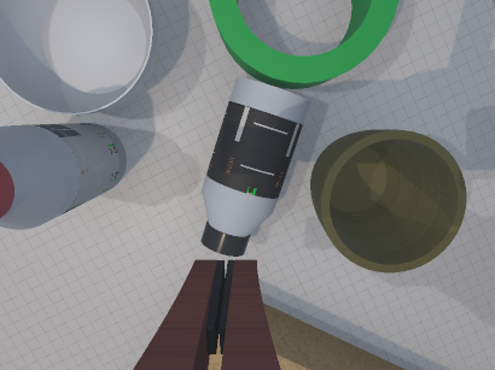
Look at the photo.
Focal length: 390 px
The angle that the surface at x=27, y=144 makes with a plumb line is 26°.
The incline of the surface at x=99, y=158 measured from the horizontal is 90°.
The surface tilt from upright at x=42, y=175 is 26°.
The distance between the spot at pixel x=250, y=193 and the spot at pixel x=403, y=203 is 100mm.
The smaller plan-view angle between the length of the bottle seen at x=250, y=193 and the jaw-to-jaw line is 72°.
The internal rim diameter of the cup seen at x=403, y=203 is 64mm.
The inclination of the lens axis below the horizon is 80°.
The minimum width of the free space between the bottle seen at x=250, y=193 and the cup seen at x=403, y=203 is 15mm.
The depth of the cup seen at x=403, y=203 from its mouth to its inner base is 79mm.
